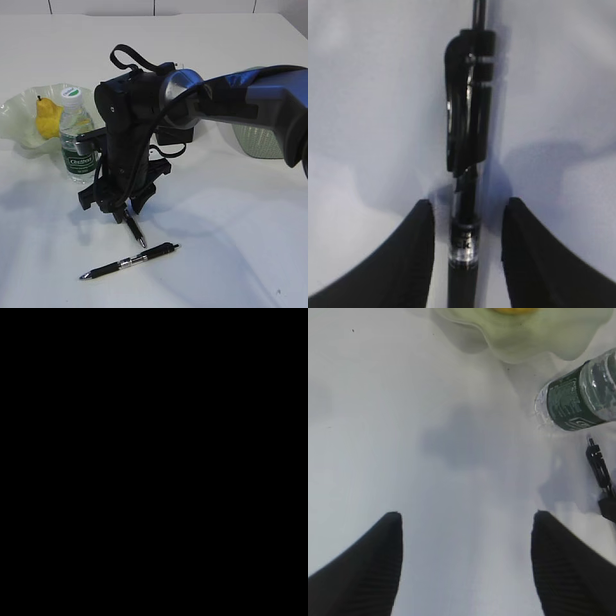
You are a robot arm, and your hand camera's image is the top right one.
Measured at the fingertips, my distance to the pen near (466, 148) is 2.7 centimetres.
